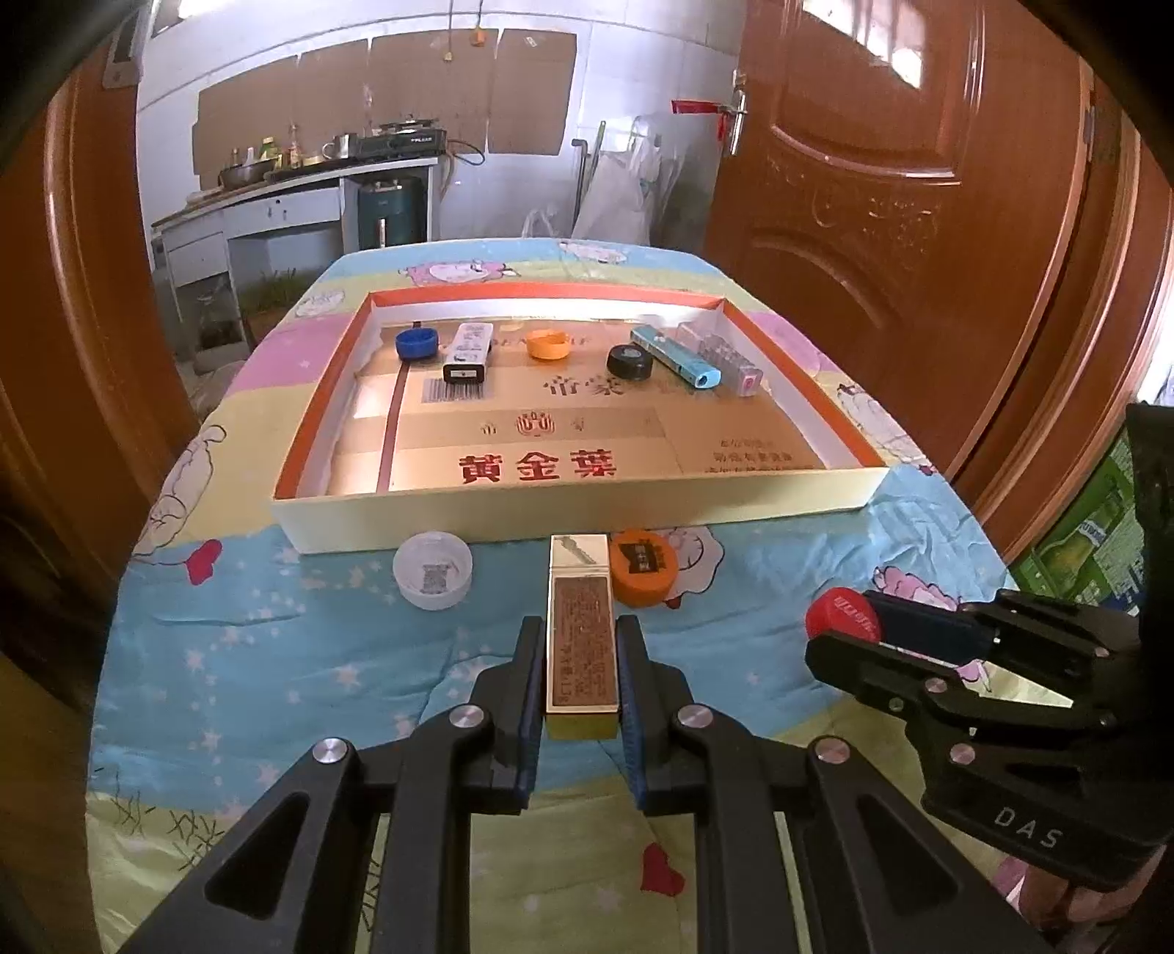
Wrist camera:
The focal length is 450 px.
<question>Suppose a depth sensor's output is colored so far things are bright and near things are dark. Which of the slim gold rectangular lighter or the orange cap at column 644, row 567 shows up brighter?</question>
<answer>the orange cap</answer>
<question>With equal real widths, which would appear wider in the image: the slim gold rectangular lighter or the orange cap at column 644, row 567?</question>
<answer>the slim gold rectangular lighter</answer>
